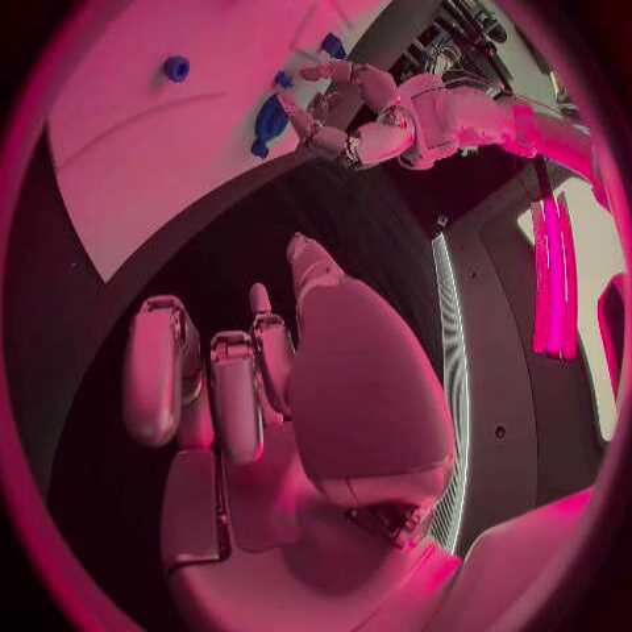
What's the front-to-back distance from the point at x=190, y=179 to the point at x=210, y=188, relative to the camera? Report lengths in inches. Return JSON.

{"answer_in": 1.8}

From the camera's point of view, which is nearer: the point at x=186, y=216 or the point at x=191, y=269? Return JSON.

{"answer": "point at x=186, y=216"}

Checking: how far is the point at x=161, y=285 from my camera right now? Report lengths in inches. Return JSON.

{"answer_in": 7.5}

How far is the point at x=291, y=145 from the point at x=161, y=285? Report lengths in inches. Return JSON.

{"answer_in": 12.8}

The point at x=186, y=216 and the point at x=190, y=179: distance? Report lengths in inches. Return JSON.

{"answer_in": 2.0}

